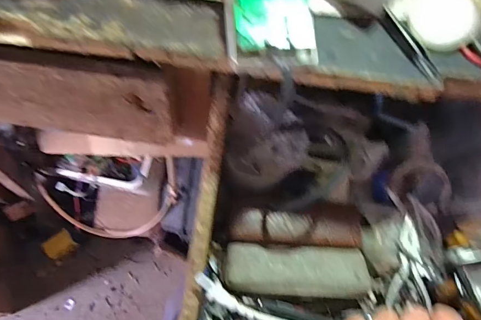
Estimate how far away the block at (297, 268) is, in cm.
39.9
